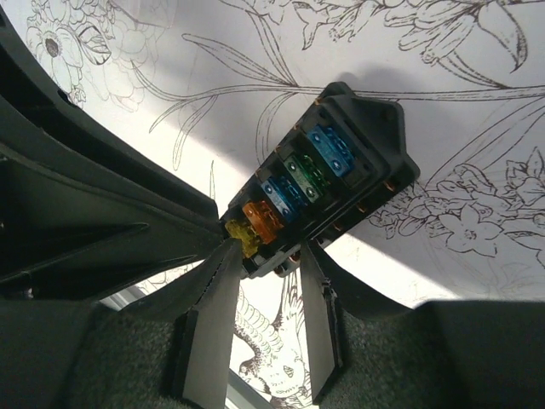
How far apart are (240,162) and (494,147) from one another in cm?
12.1

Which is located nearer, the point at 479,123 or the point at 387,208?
the point at 479,123

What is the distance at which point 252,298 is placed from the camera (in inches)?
8.51

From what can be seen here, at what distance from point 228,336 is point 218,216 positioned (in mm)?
75

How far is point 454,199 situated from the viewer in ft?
0.420

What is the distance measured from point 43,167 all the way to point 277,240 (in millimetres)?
89

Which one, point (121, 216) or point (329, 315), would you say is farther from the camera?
point (121, 216)

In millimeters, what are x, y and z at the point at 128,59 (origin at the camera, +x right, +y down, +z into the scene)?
(-100, -100, 225)

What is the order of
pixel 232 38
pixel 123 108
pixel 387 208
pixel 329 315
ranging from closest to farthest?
pixel 329 315 < pixel 387 208 < pixel 232 38 < pixel 123 108

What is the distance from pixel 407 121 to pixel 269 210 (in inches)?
2.62

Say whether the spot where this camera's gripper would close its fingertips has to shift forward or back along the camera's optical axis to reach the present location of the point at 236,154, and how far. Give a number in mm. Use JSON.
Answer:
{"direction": "forward", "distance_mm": 41}

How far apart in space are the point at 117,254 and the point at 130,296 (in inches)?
8.97

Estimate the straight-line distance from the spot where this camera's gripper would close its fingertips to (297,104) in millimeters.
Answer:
68

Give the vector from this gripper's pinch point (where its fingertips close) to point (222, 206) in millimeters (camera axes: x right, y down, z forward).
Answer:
(-27, -18, 60)

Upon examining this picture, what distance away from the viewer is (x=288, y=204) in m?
0.138

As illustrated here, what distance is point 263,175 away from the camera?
142mm

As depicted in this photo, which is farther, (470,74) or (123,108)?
(123,108)

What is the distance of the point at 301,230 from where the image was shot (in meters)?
0.139

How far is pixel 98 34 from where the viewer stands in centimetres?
23.8

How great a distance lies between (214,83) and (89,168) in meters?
0.097

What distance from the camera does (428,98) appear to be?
0.406 feet

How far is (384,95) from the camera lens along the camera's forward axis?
0.133 metres

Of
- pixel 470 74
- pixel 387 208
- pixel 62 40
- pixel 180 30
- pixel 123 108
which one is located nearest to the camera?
pixel 470 74

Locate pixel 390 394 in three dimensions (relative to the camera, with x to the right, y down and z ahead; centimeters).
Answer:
(1.5, 2.5, 4.4)

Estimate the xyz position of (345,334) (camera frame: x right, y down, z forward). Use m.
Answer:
(0.011, 0.021, 0.054)

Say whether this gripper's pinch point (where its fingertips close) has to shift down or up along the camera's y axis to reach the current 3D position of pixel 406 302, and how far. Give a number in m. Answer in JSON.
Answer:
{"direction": "down", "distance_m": 0.026}

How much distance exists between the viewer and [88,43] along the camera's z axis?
0.248 meters
